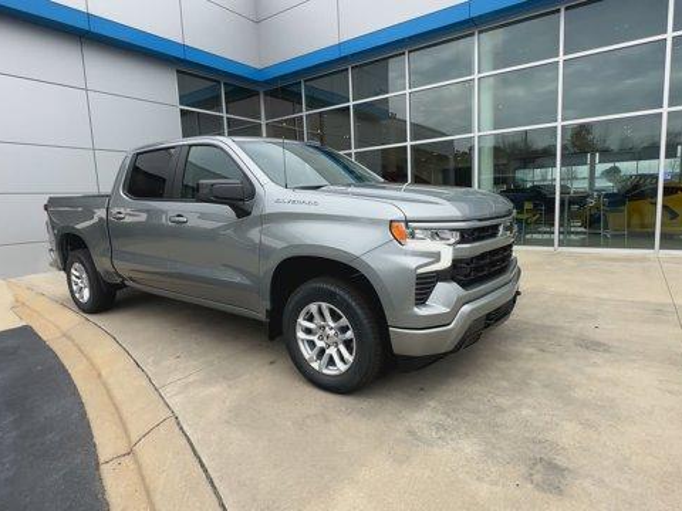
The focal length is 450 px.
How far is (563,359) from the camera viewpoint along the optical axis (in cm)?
357

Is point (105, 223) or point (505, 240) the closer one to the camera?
point (505, 240)

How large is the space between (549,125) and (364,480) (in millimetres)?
8903

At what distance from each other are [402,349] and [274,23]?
12.2m

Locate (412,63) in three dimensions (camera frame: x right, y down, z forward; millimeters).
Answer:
(1761, -4714, 10866)

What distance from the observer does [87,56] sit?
9.46 m

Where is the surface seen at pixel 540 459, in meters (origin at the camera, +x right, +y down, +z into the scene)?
(1.05, 1.08, 2.33)

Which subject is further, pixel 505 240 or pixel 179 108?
pixel 179 108

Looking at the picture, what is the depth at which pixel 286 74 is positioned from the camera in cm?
1262

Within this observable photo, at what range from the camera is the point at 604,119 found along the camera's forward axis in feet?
28.1

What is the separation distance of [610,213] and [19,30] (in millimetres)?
11895

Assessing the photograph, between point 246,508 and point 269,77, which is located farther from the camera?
point 269,77

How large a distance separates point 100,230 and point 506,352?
4.36 metres

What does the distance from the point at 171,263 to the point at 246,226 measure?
113cm

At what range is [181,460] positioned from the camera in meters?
2.43

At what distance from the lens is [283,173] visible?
11.9 ft

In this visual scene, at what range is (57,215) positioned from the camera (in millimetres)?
5574

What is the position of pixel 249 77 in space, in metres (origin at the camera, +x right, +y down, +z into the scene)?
(-2.61, -5.09, 12.76)

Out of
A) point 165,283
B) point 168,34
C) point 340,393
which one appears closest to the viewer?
point 340,393

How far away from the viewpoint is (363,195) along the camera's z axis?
122 inches

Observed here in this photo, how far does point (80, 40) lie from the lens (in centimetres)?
933

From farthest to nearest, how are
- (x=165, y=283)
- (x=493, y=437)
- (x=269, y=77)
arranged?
(x=269, y=77) → (x=165, y=283) → (x=493, y=437)

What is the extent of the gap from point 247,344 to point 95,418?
4.66ft
